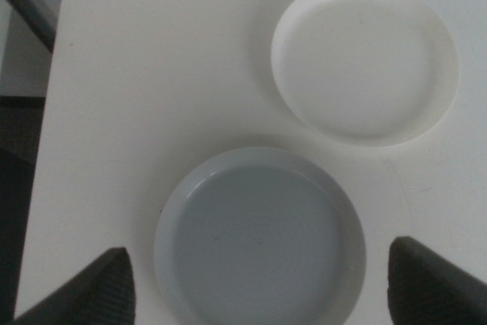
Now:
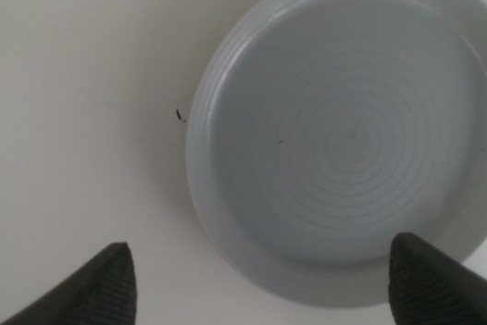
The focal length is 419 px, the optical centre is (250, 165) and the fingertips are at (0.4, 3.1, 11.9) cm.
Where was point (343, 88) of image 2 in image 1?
[255, 213]
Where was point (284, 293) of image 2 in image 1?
out of view
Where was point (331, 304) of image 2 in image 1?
out of view
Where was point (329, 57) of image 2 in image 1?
[248, 196]
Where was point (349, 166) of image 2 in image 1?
[256, 261]
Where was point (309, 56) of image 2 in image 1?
[237, 193]
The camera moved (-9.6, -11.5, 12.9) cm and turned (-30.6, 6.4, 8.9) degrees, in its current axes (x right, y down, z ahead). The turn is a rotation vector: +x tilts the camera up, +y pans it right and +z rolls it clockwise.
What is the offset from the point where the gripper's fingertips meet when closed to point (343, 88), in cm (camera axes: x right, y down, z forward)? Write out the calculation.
Match in image 1: (255, 213)
Lens distortion: small
Without the rotation = (255, 213) rotated by (30.6, -6.4, -8.9) degrees = (195, -19)
Shift in x = 195 - 343 = -148 px
Pixels from centre = 195 - 250 = -55 px
Depth = (focal length * move right - pixels from centre * move ahead) / shift = (419 * (-9.6) - (-55) * 12.9) / (-148) = (-4022.4 - (-709.5)) / (-148) = -3312.9 / (-148) = 22.4 cm
Right of the camera = (x - centre x) * depth / focal length = (343 - 250) * 22.4 / 419 = 5.0 cm
Down from the camera = (y - centre y) * depth / focal length = (88 - 165) * 22.4 / 419 = -4.1 cm
Offset = (right, down, depth) - fingertips = (5.0, -4.1, 22.4) - (0.4, 3.1, 11.9) = (4.6, -7.2, 10.5) cm
Between the fingers? no
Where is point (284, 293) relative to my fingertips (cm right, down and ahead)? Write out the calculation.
Match in image 1: out of view, so can't triangulate
Depth by eye ≈ 23.9 cm
Right of the camera = (x - centre x) * depth / focal length = (284 - 250) * 23.9 / 419 = 1.9 cm
Down from the camera = (y - centre y) * depth / focal length = (293 - 165) * 23.9 / 419 = 7.3 cm
Offset = (right, down, depth) - fingertips = (1.9, 7.3, 23.9) - (0.4, 3.1, 11.9) = (1.5, 4.2, 12.0) cm
Between the fingers? no
